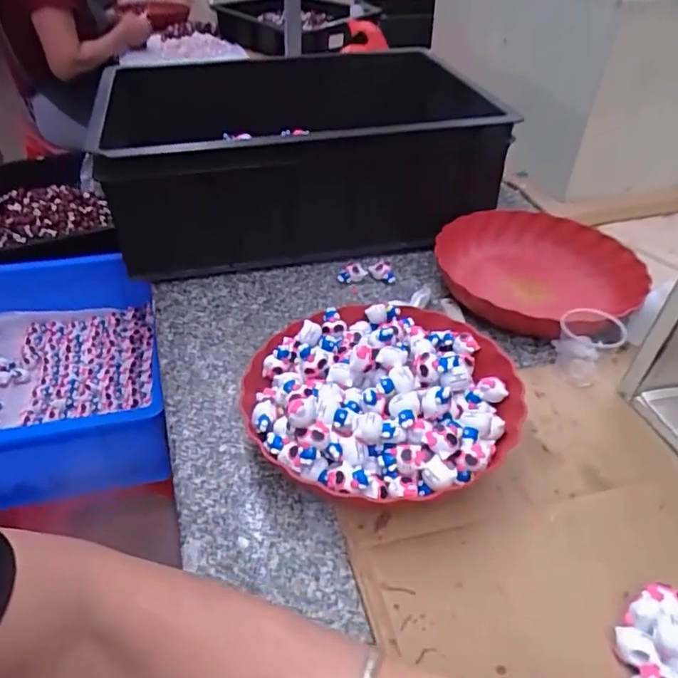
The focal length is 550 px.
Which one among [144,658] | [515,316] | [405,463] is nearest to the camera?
[144,658]

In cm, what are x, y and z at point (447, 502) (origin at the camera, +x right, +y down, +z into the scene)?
(8.9, 13.5, 45.7)

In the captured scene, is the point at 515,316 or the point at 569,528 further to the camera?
the point at 515,316

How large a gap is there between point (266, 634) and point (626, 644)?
0.241 metres

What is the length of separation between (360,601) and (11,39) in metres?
1.866

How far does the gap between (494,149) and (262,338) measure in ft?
1.232

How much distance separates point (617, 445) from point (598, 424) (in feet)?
0.096

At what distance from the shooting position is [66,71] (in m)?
1.590

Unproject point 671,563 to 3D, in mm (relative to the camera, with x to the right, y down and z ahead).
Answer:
(253, 171, 423)

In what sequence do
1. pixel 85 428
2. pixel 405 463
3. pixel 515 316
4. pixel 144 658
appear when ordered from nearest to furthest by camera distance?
pixel 144 658 → pixel 405 463 → pixel 515 316 → pixel 85 428

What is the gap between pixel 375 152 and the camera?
68.1 cm

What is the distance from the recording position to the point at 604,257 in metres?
0.726

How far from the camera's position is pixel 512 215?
780 millimetres

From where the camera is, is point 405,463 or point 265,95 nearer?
point 405,463

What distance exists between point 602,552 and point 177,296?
0.533 m

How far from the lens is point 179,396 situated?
0.562 m

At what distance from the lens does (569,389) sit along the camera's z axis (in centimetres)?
56.6

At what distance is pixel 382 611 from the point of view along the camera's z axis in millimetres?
390

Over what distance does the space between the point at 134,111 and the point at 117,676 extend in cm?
93.9

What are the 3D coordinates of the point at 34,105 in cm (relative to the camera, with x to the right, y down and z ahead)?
(-96.1, -73.8, 175.2)

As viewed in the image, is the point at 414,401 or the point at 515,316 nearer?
the point at 414,401

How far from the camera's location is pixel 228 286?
72.1 centimetres

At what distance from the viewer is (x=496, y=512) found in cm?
45.5
